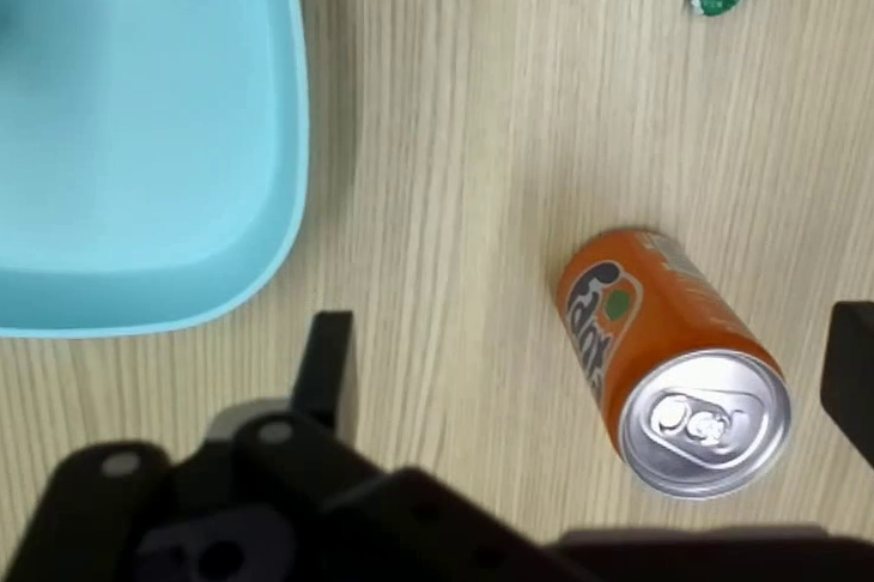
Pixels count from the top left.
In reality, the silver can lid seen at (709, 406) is 5.2 centimeters wide.
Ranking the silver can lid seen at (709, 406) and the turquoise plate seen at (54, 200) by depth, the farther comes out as the turquoise plate.
